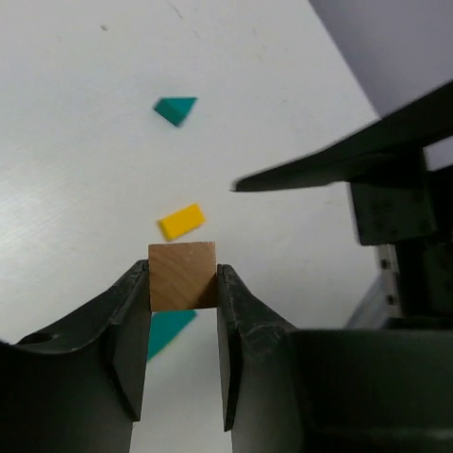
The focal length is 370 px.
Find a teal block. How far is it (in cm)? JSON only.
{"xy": [175, 109], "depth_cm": 41.1}
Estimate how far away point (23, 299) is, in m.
0.32
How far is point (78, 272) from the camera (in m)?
0.35
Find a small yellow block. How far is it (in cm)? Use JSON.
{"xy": [190, 217], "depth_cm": 40.7}
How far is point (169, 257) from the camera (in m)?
0.13
